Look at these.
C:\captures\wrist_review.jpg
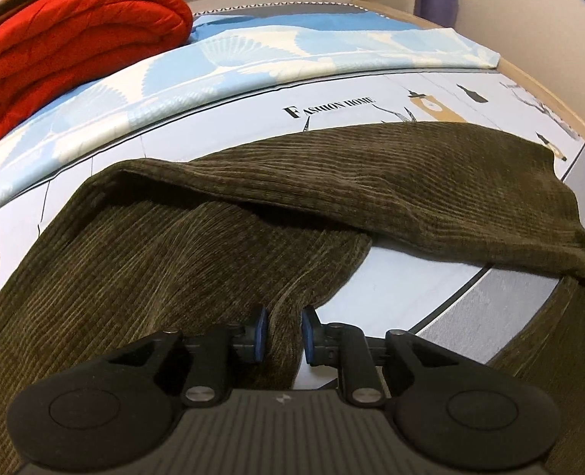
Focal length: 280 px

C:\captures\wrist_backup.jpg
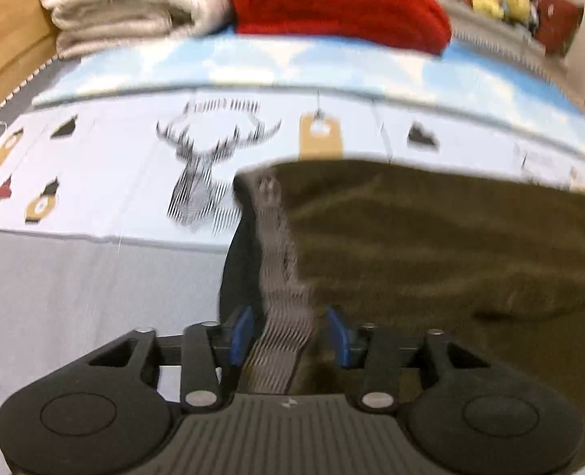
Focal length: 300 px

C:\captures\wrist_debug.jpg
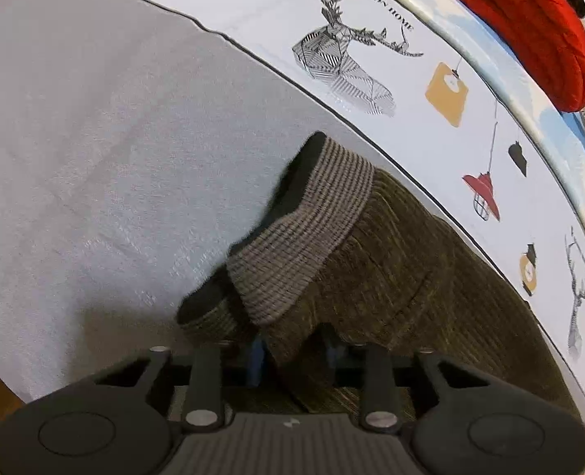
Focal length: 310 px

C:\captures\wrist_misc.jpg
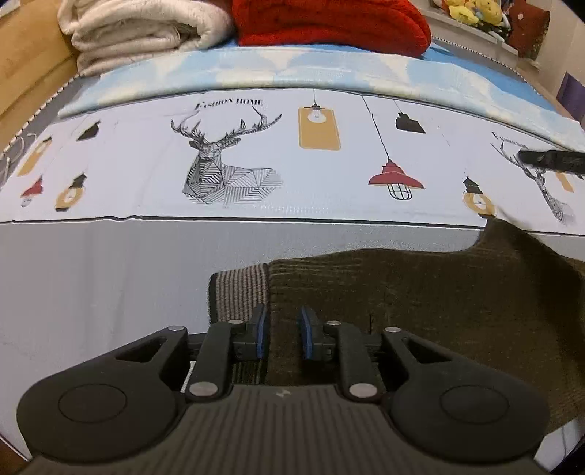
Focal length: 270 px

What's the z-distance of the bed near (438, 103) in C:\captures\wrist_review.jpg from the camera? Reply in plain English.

I'd estimate 32.7 cm.

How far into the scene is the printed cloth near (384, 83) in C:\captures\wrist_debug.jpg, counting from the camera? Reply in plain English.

I'd estimate 29.0 cm.

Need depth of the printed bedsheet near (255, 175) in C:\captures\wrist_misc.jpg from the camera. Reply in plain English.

I'd estimate 32.4 cm.

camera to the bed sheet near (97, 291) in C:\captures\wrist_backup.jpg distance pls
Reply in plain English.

It's 24.9 cm away.

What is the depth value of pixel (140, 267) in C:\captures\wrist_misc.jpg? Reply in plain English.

The camera is 25.6 cm from pixel (140, 267) in C:\captures\wrist_misc.jpg.

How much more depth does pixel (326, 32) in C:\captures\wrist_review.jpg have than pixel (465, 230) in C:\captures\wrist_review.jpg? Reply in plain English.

It's 35.5 cm farther away.

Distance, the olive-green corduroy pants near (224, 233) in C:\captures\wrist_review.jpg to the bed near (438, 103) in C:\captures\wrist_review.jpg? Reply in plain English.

Best guess: 35.4 cm.

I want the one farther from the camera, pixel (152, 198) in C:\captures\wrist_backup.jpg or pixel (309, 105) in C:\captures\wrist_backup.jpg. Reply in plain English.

Pixel (309, 105) in C:\captures\wrist_backup.jpg, by depth.

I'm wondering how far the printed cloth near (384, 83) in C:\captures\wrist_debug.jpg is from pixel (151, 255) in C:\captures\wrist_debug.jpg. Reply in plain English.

The distance is about 28.1 cm.

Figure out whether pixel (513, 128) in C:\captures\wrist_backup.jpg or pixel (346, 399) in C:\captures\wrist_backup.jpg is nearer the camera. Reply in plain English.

Pixel (346, 399) in C:\captures\wrist_backup.jpg sits closer.

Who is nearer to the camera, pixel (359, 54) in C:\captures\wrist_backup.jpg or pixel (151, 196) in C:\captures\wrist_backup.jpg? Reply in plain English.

Pixel (151, 196) in C:\captures\wrist_backup.jpg is closer to the camera.

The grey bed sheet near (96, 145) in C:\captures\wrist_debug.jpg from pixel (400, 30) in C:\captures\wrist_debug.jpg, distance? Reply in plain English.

About 39.0 cm apart.

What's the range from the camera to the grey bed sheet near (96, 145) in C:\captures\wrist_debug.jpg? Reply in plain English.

Around 18.1 cm.

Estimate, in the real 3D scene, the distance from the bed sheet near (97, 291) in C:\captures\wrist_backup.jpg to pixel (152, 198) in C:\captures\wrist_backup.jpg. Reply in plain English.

I'd say 12.5 cm.

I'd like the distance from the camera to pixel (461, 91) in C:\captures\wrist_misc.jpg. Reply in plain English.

It's 50.5 cm away.

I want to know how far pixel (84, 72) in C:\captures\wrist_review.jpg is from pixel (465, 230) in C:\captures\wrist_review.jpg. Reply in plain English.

Looks like 64.3 cm.

